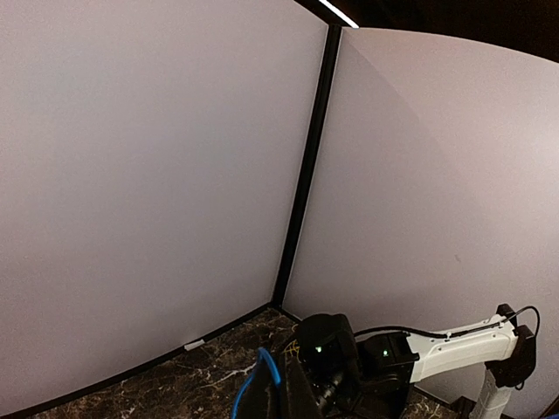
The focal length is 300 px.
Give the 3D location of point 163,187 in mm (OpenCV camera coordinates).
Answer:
(-219, -47, 577)

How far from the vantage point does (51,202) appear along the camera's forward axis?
15.91 inches

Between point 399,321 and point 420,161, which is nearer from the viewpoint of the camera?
point 420,161

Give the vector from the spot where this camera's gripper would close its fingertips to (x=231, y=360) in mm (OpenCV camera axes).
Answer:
(-114, 350, 647)

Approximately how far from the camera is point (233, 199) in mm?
744

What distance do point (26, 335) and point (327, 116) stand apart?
0.944m

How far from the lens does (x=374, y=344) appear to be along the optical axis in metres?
0.376

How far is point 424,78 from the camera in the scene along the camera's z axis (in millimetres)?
652

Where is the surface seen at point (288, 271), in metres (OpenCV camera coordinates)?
(0.057, 0.213, 1.031)

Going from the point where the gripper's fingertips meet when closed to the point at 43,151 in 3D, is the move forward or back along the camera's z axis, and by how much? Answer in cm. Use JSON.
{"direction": "forward", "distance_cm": 27.5}

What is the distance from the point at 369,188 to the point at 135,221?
23.85 inches

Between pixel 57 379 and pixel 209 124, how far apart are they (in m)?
0.670

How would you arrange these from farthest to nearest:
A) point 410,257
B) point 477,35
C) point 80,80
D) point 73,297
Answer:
point 477,35, point 410,257, point 73,297, point 80,80

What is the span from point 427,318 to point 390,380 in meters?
0.504

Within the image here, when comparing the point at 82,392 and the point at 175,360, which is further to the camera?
the point at 175,360

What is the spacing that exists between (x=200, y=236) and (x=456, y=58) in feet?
2.551

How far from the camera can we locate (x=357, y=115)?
0.796 m

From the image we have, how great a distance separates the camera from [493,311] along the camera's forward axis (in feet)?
1.971

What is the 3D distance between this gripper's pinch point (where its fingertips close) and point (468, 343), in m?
0.391

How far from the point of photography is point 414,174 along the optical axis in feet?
2.348

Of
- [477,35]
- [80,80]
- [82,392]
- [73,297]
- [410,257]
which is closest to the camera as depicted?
[80,80]

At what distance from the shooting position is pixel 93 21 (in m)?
0.347

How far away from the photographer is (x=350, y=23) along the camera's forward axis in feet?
10.300

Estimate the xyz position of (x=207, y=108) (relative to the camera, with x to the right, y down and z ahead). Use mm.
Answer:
(-135, -212, 590)

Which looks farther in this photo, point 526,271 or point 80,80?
point 526,271

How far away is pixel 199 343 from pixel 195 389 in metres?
0.166

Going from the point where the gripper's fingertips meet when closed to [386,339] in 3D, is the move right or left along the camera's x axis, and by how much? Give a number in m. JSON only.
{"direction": "right", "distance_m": 0.161}
